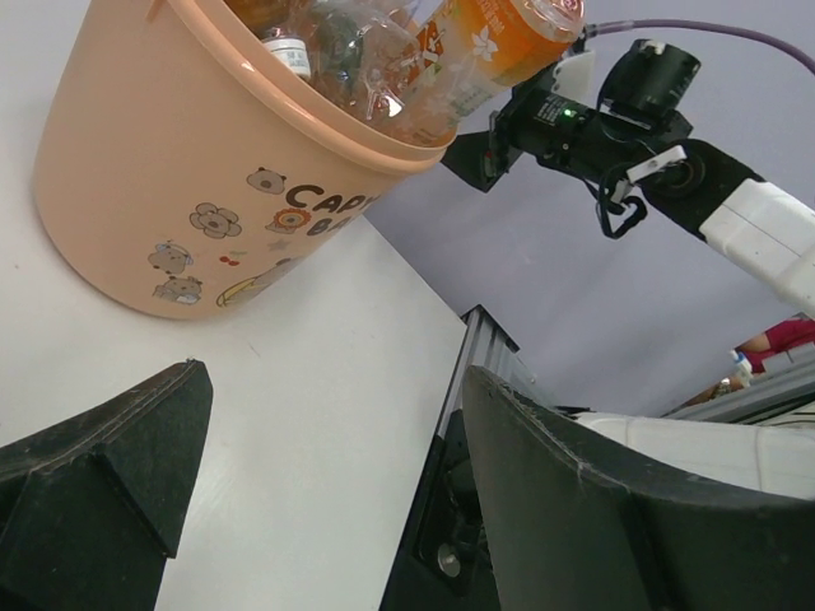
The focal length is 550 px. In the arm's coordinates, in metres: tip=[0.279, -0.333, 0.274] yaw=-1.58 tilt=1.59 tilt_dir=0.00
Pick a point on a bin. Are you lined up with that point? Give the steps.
Bin: pixel (206, 171)
Going straight down, the gripper lands at: (42, 577)
Offset right in the picture ~ -0.025 m, ignoring height (the point only appears right of the landing spot because of the viewpoint)
Offset up in the picture ~ 0.168 m
Picture right, in the arm's axes = (cos(yaw), sin(yaw)) = (cos(-1.58), sin(-1.58)) = (-0.009, -1.000)
Picture up, in the arm's axes = (-sin(yaw), cos(yaw)) = (1.000, -0.009)
Move = offset right * picture right + offset up * picture up = -0.025 * (-0.009, -1.000) + 0.168 * (1.000, -0.009) = (0.168, 0.023) m
Goal = tip + move = (0.279, -0.333) + (0.168, 0.023) = (0.447, -0.310) m
Length of the move = sqrt(0.168**2 + 0.023**2) = 0.170 m
Lined up (within 0.02 m)? 0.170 >= 0.02, so no
